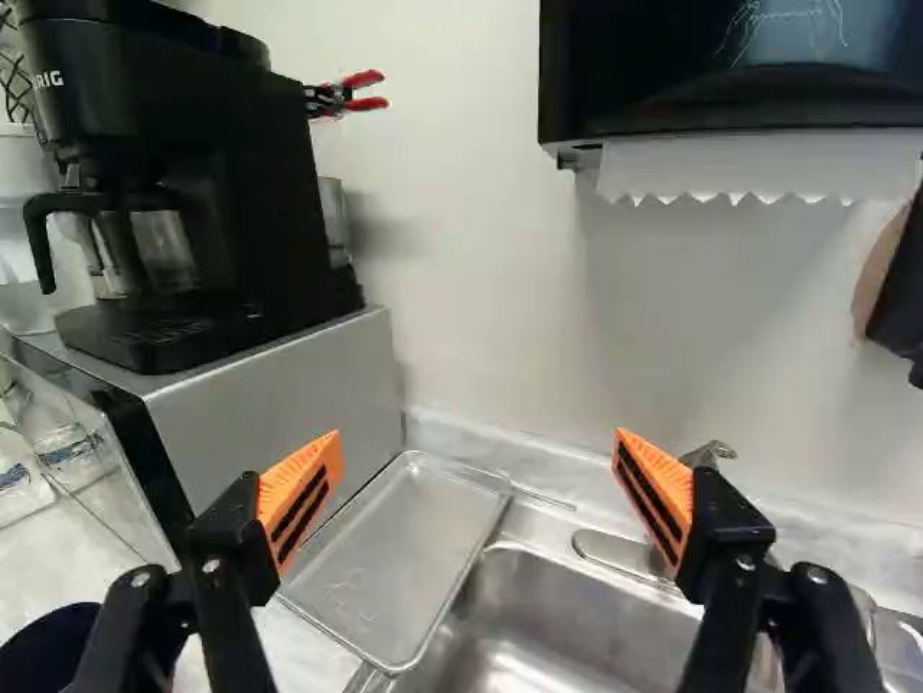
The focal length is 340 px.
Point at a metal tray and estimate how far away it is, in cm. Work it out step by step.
Position in the image: (395, 555)
Edge pixels: (336, 640), (448, 461)
Size in pixels = sqrt((448 - 336)^2 + (640 - 461)^2) = 211 px
Physical size ≈ 31.9 cm
Depth = focal length * physical size / size in pixels = 340 * 31.9 / 211 = 51.4 cm
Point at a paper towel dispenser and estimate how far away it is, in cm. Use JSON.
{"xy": [736, 87], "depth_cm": 20.6}
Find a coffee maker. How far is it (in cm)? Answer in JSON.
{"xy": [175, 188], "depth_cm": 37.4}
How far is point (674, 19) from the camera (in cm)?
20.6
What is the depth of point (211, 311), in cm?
40.6
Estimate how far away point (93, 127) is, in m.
0.271
